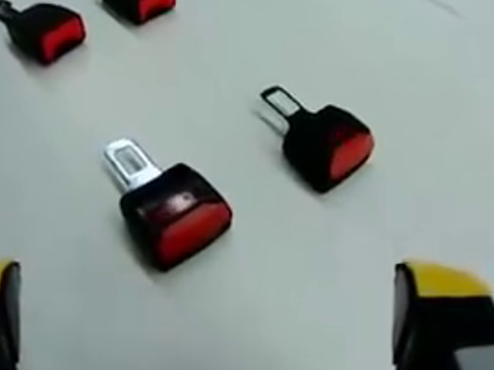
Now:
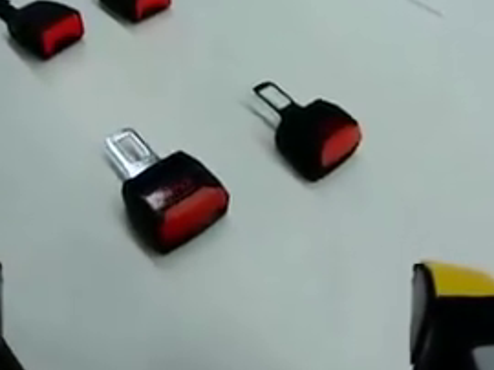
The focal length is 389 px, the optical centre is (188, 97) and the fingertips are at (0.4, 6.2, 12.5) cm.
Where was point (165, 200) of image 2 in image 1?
[164, 216]
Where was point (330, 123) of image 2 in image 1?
[341, 131]
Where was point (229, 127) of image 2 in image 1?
[235, 135]
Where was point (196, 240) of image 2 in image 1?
[198, 257]
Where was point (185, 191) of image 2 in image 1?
[186, 206]
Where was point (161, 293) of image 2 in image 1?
[161, 311]
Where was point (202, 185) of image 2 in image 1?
[203, 201]
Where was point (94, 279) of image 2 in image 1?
[91, 295]
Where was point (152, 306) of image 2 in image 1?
[152, 323]
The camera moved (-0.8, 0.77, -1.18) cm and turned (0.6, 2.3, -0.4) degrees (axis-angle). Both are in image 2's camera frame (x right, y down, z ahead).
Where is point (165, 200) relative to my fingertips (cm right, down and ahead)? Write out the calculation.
Same point in image 1: (164, 216)
Lens distortion: small
With the camera's turn undone = (164, 216) rotated by (-0.6, -2.3, 0.4) degrees = (147, 221)
Disparity in y = 221 − 200 = 21 px
Pixels from centre = 221 − 97 = 124 px
Depth = (focal length × move down − pixels from centre × move ahead) / disparity = (389 × 0.77 − 124 × (-1.18)) / 21 = (299.53 − (-146.32)) / 21 = 445.85 / 21 = 21.2 cm
Right of the camera ≈ -1.3 cm
Down from the camera ≈ 5.8 cm
Offset = (right, down, depth) − fingertips = (-1.3, 5.8, 21.2) − (0.4, 6.2, 12.5) = (-1.7, -0.4, 8.7) cm
Between the fingers? no
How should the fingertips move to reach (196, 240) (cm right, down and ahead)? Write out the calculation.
Same point in image 1: (198, 257)
Lens distortion: too large to triangulate
Depth ≈ 21.5 cm
Right of the camera ≈ 0.5 cm
Down from the camera ≈ 8.3 cm
Offset = (right, down, depth) − fingertips = (0.5, 8.3, 21.5) − (0.4, 6.2, 12.5) = (0.1, 2.1, 9.0) cm
Between the fingers? no
